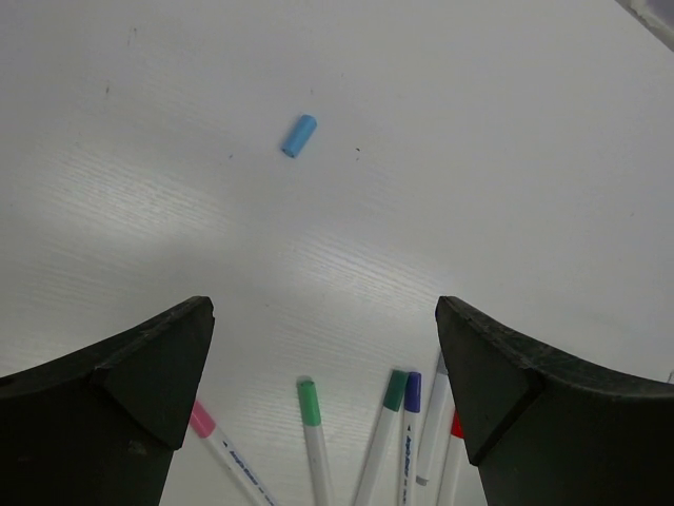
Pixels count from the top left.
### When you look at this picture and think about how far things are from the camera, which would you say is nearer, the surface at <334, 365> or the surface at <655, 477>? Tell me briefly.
the surface at <655, 477>

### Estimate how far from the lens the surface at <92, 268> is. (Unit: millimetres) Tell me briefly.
250 millimetres or so.

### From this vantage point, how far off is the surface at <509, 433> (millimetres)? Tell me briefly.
That's 88 millimetres.

